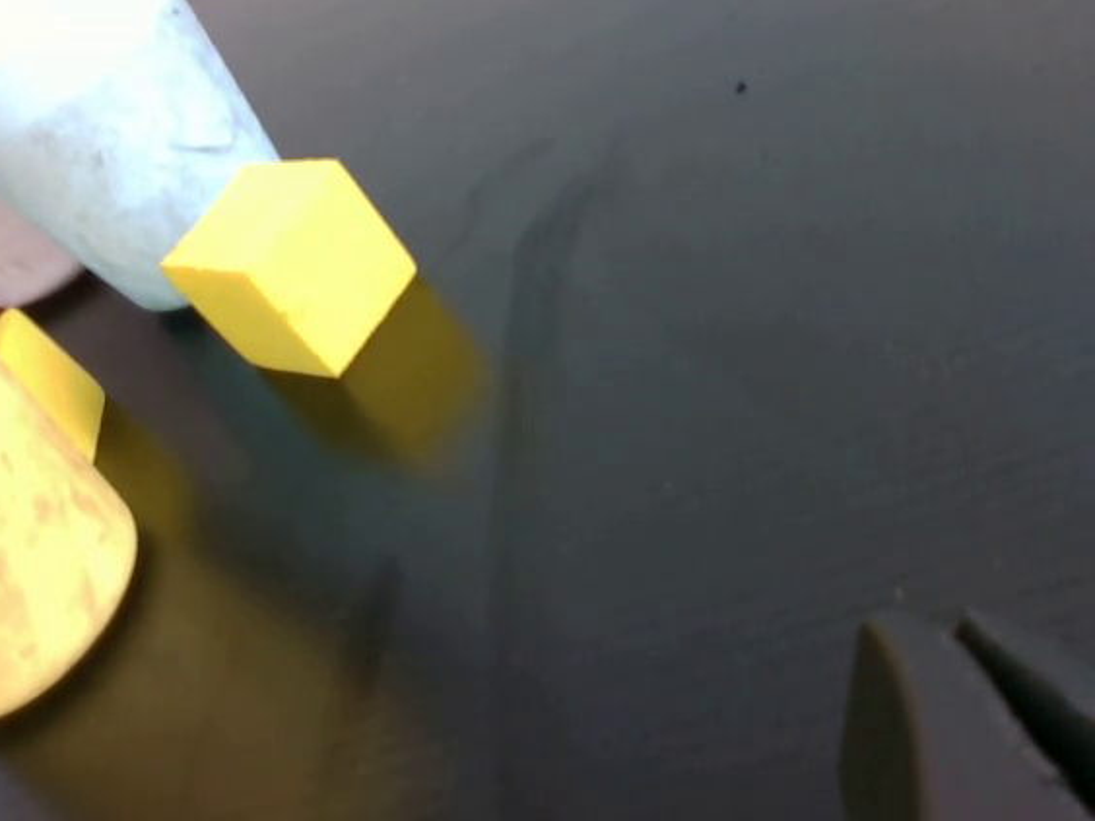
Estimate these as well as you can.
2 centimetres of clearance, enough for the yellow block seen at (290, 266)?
no
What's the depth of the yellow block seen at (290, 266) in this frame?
22.5 centimetres
